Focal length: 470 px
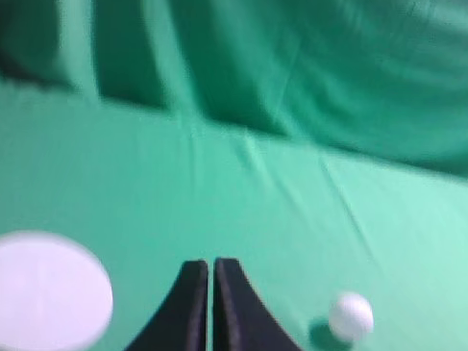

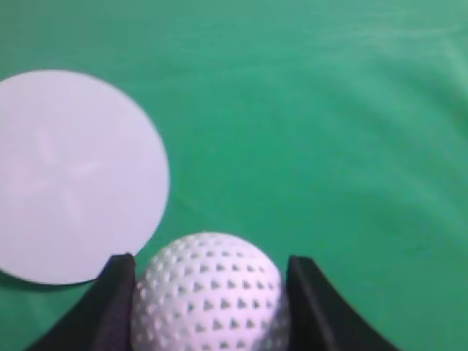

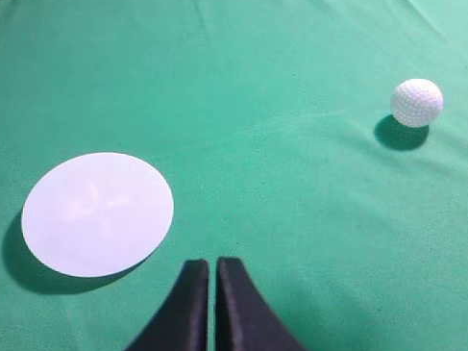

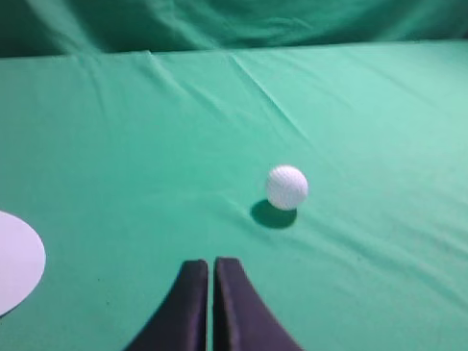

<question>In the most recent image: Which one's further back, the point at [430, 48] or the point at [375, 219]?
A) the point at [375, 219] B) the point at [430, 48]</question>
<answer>B</answer>
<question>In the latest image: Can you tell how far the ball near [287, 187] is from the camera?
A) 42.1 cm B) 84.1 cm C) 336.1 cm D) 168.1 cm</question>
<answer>A</answer>
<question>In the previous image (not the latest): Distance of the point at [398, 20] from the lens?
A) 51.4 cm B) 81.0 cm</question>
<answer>A</answer>
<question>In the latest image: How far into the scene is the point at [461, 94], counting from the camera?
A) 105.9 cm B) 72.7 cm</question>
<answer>B</answer>
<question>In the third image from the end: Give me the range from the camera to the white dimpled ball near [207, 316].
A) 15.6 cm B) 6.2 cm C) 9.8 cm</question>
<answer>C</answer>
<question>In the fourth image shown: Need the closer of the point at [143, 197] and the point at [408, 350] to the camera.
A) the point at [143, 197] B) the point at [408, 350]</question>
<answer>B</answer>
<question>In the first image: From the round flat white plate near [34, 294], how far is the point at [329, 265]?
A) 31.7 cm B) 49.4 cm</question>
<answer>A</answer>
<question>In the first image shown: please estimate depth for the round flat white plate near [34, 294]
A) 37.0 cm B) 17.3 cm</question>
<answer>A</answer>
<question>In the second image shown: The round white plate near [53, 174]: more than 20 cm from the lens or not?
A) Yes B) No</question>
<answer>A</answer>
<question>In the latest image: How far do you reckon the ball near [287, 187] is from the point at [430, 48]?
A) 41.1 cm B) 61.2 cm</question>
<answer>B</answer>
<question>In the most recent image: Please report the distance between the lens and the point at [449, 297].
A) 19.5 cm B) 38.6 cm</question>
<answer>B</answer>
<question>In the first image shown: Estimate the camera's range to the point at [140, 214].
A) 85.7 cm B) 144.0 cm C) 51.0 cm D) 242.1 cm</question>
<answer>C</answer>
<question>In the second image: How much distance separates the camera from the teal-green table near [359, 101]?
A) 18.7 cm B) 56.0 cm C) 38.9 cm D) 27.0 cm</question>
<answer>D</answer>
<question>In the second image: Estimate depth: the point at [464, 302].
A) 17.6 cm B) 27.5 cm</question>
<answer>B</answer>
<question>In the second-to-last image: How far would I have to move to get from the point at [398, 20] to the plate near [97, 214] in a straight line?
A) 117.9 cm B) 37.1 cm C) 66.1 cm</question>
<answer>B</answer>
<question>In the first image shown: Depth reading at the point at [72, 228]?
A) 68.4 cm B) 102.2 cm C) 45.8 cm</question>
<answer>C</answer>
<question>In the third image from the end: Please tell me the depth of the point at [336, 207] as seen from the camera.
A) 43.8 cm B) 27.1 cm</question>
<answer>B</answer>
